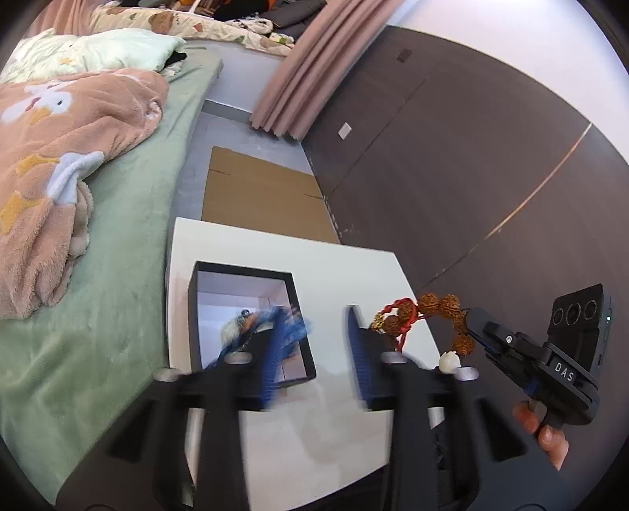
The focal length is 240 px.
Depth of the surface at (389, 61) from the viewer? Close to 42.0 in.
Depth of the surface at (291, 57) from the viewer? Close to 44.9 in.
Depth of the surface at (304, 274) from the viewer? Close to 14.1 in.
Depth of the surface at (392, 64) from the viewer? Close to 41.2 in.
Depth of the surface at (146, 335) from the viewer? Close to 7.5 in.
